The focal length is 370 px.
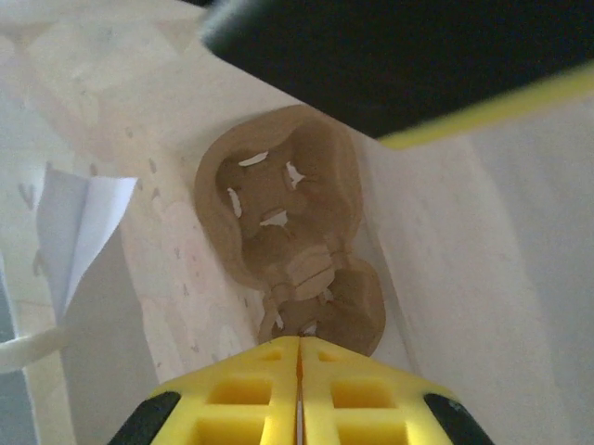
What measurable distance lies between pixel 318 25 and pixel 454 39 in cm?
1.8

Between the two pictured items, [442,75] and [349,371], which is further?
[349,371]

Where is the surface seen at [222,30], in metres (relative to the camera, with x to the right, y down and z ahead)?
(-0.011, -0.030, 0.056)

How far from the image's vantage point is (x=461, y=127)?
0.196 feet

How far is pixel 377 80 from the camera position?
0.056 metres

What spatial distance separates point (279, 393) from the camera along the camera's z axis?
65 millimetres

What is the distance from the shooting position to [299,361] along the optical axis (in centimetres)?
7.6

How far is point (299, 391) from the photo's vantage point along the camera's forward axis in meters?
0.067

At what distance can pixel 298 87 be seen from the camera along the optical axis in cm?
6.1

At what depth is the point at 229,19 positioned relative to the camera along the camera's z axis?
0.054 metres

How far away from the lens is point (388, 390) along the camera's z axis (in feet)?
0.218

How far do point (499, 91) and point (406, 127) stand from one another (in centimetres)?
1.5

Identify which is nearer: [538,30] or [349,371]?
[538,30]

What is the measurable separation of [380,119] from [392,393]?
0.049m

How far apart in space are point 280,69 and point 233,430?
60 millimetres

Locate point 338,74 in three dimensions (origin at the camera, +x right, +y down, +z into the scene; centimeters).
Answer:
(0.7, -2.3, 5.7)
